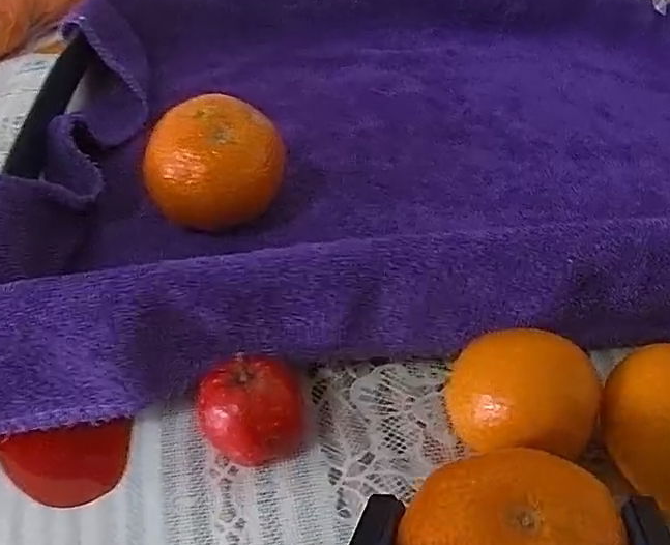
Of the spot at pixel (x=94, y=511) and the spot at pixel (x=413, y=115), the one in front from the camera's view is the spot at pixel (x=94, y=511).
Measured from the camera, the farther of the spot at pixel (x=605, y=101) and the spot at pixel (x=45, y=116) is the spot at pixel (x=605, y=101).
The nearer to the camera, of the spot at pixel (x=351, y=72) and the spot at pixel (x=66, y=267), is the spot at pixel (x=66, y=267).
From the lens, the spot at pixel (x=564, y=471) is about 0.098 metres away.
